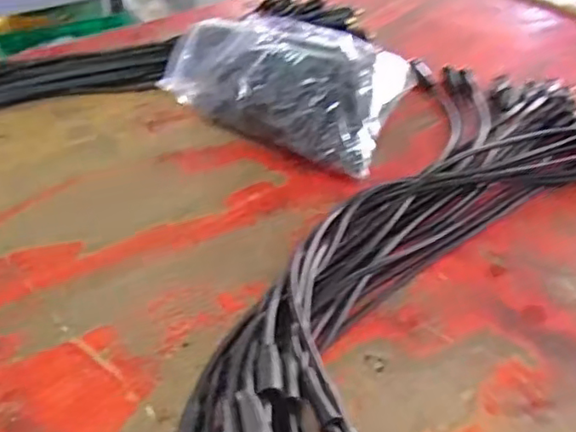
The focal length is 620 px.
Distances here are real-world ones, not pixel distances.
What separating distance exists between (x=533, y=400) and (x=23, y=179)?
710 millimetres

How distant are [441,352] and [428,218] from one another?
0.686 feet

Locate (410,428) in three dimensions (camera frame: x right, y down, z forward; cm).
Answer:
(11.9, 20.5, 59.5)

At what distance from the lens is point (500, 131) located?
101.7 centimetres

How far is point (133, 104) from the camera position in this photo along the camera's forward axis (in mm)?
1024

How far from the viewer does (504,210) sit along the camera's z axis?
86.4 centimetres

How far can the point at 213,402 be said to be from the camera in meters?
0.55

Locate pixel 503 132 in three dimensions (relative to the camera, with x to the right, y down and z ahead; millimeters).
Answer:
(350, -136, 1006)

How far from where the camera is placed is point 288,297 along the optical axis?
65.2 cm

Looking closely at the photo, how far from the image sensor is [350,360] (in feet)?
2.15

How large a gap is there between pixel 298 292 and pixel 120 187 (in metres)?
0.34

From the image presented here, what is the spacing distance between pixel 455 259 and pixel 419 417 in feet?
0.82

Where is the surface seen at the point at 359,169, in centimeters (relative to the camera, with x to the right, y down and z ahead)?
(10.1, -6.5, 87.8)

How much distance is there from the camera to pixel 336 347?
26.21 inches

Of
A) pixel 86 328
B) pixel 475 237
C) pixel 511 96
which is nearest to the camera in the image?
pixel 86 328

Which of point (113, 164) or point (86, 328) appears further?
point (113, 164)

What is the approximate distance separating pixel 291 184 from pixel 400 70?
0.29 meters

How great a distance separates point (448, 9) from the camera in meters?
1.59

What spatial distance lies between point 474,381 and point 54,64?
0.84 metres

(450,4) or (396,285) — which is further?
(450,4)

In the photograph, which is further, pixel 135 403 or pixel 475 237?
pixel 475 237

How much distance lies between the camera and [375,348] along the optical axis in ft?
2.20

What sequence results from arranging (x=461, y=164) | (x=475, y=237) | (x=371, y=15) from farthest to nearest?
(x=371, y=15), (x=461, y=164), (x=475, y=237)
